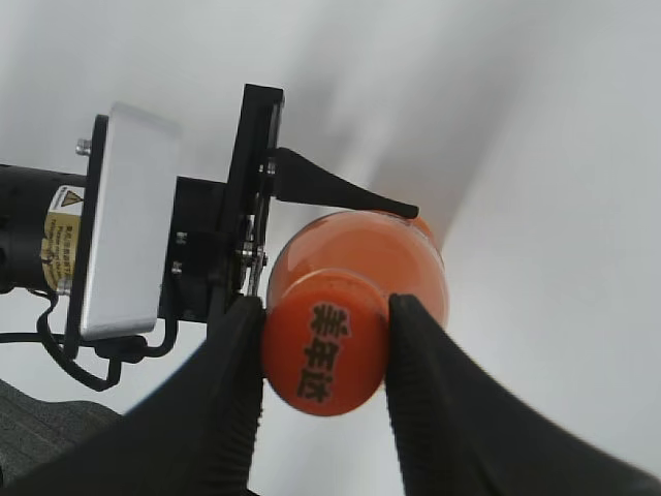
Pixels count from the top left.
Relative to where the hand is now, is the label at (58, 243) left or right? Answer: left
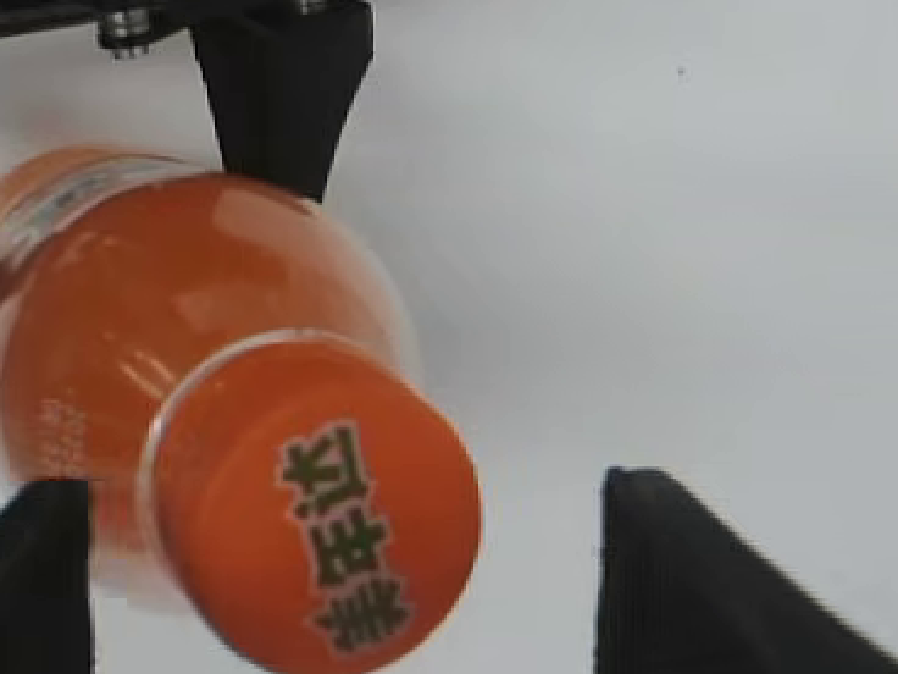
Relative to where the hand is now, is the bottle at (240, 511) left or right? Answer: left
